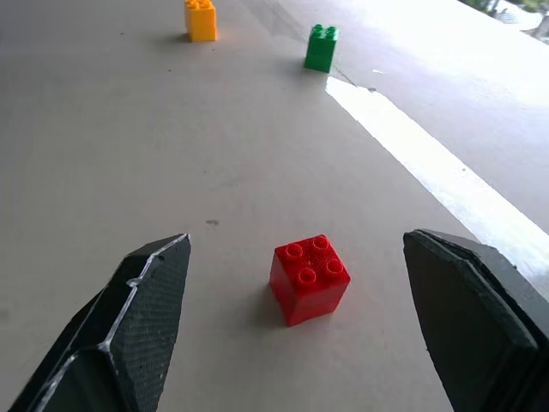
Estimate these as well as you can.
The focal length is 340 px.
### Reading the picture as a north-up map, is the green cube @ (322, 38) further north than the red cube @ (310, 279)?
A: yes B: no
A: yes

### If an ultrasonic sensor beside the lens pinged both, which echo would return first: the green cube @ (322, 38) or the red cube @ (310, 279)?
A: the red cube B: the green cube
A: the red cube

